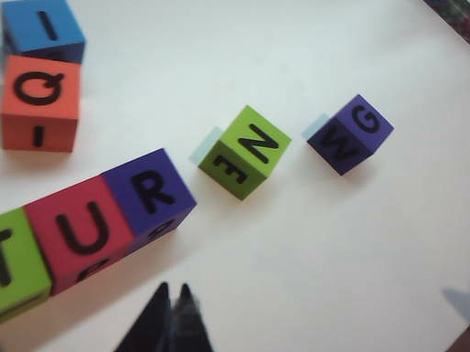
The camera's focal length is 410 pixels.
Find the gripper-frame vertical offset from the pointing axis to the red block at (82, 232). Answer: down: 9.9 centimetres
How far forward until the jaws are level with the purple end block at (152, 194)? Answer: 16.5 centimetres
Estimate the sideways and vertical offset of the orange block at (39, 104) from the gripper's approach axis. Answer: left: 11.4 centimetres and down: 4.4 centimetres
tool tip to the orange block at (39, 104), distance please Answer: 23.3 centimetres
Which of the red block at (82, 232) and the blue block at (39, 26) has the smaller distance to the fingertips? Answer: the red block
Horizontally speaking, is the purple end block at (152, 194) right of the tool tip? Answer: nope
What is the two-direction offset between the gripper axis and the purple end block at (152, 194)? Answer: left: 3.5 centimetres and down: 9.6 centimetres
